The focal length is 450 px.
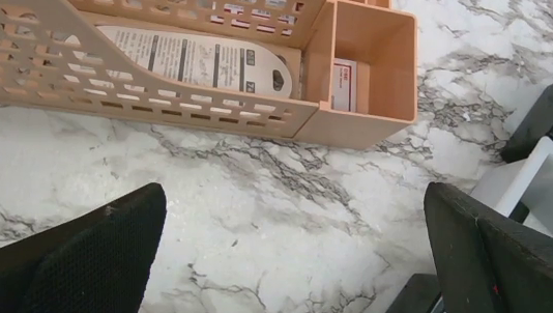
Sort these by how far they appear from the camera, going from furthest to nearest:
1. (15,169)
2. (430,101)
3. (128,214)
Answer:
(430,101), (15,169), (128,214)

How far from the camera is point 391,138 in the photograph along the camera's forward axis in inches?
15.34

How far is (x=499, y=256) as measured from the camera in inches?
3.53

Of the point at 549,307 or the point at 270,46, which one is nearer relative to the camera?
the point at 549,307

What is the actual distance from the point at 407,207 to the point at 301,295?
0.116 m

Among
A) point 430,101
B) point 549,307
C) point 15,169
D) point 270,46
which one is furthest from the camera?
point 430,101

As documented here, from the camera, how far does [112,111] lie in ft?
1.102

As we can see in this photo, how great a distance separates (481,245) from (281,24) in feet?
0.905

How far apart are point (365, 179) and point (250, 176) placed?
97 millimetres

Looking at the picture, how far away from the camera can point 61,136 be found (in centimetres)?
34.3

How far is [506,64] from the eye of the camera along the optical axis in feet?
1.407

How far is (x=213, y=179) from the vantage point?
356 mm

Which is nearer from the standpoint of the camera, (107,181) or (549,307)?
(549,307)

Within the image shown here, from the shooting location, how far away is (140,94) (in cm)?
29.7

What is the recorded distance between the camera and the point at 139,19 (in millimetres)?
355

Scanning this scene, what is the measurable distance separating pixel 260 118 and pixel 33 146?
165 millimetres

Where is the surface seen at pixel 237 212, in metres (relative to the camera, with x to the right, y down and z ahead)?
(-0.029, 0.043, 0.354)

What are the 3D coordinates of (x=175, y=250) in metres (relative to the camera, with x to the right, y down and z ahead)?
(-0.073, 0.069, 0.341)

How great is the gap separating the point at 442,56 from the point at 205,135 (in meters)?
0.236

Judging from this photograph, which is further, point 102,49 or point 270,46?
point 270,46

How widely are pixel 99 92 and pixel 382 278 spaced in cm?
25.4

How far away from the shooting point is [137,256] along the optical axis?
0.130 meters

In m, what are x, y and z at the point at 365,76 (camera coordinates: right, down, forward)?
(0.077, -0.070, 0.382)
